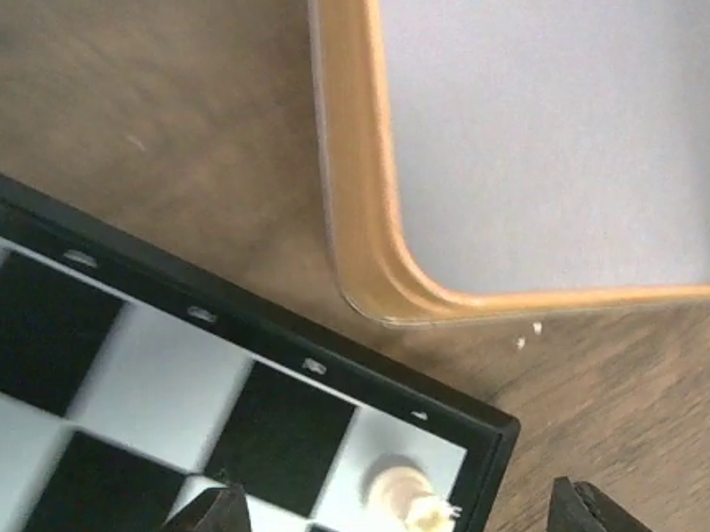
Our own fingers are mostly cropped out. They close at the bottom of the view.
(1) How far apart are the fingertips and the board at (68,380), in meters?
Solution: Around 0.098 meters.
